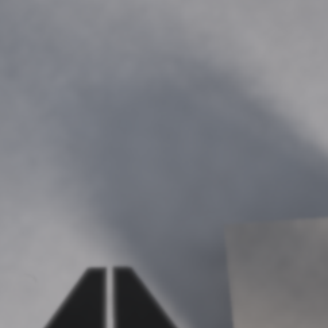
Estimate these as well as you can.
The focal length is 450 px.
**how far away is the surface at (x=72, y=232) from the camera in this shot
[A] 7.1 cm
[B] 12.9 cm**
B

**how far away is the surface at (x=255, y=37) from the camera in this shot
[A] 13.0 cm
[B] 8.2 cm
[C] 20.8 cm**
A

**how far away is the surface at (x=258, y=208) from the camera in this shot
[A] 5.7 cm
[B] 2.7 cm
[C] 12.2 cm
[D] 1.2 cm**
C

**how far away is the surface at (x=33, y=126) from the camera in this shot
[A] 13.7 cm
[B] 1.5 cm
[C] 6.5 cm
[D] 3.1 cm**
A

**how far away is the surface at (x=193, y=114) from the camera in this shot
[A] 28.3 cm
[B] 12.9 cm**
B

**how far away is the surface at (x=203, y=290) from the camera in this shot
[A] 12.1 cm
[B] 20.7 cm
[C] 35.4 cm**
A

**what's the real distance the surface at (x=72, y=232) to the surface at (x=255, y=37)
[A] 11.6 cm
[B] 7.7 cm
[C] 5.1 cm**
B

